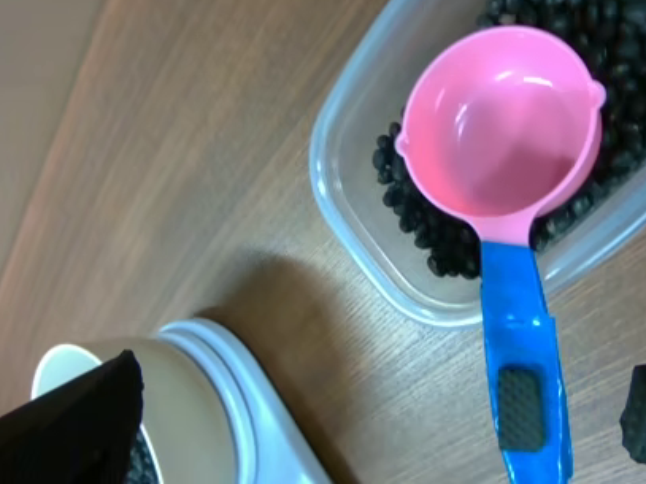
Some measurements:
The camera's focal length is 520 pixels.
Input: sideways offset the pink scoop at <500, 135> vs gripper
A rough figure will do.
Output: For the pink scoop at <500, 135>: 5 centimetres to the right.
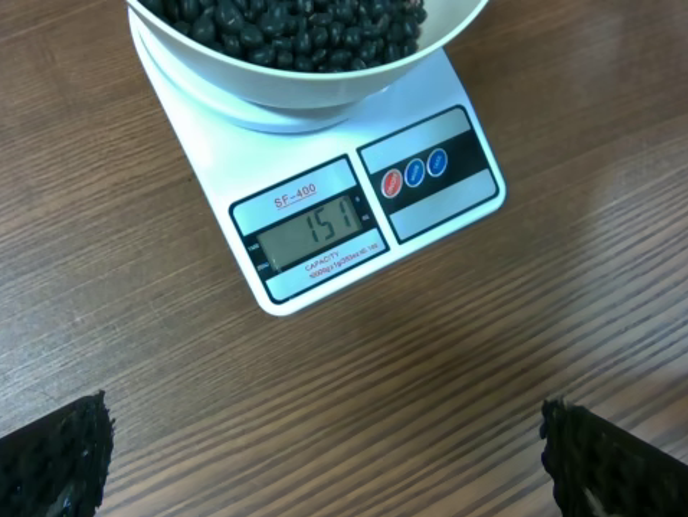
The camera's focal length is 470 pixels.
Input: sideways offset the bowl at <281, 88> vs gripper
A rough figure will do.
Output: For the bowl at <281, 88>: 2 centimetres to the left.
